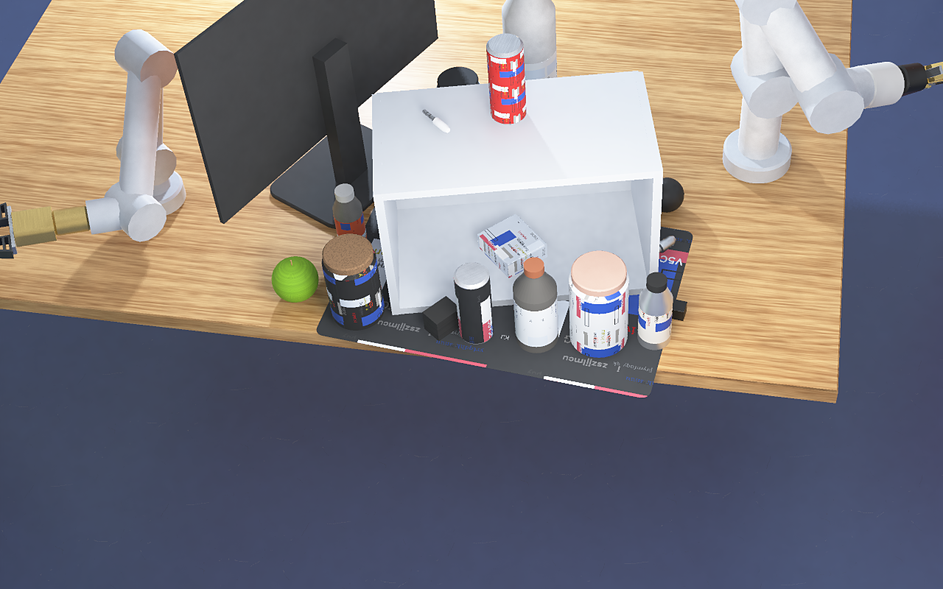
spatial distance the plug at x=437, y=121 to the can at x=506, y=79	13 cm
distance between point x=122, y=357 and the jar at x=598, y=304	147 cm
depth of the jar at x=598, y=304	207 cm
